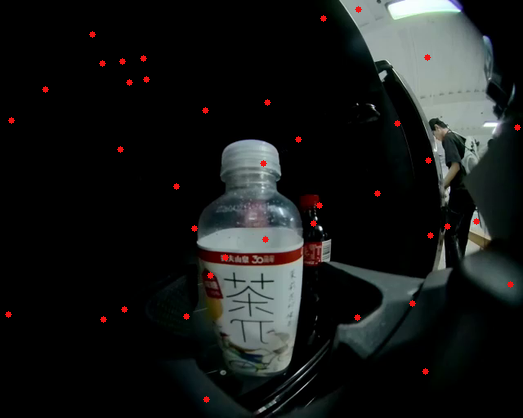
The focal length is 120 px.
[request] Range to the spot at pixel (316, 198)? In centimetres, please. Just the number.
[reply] 16.4
